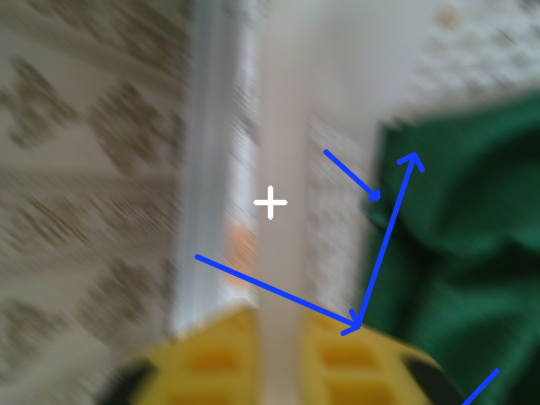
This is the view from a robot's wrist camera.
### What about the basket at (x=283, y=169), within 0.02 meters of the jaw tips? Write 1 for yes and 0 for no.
0

